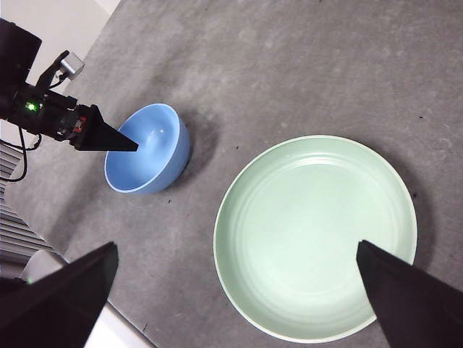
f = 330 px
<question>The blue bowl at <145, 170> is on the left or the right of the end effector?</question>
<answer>left</answer>
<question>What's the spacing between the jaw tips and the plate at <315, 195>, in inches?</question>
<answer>9.3</answer>
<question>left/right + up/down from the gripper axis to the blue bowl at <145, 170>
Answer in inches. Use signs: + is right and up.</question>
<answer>(-5.4, -4.0)</answer>
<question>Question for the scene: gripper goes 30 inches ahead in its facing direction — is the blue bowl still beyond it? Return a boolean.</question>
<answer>False</answer>
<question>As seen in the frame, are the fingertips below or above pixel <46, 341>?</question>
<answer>Above</answer>
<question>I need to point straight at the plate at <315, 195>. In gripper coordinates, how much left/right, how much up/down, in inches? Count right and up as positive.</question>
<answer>(3.2, -2.9)</answer>
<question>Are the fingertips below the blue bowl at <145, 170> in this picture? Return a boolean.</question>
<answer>True</answer>
